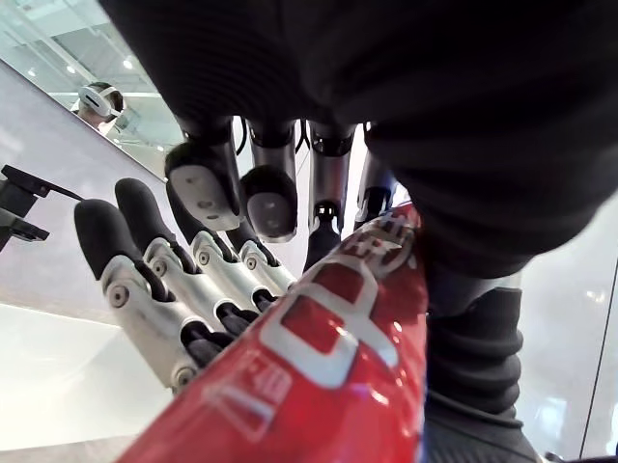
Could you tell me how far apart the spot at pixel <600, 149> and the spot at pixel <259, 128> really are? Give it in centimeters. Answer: 7.9 cm
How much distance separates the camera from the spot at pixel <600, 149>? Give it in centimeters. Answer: 4.3 cm
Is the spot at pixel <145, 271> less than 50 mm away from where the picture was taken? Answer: no
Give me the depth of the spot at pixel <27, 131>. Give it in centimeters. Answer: 41.3 cm
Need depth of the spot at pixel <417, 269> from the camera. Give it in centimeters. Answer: 8.3 cm
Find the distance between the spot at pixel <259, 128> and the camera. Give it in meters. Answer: 0.089 m
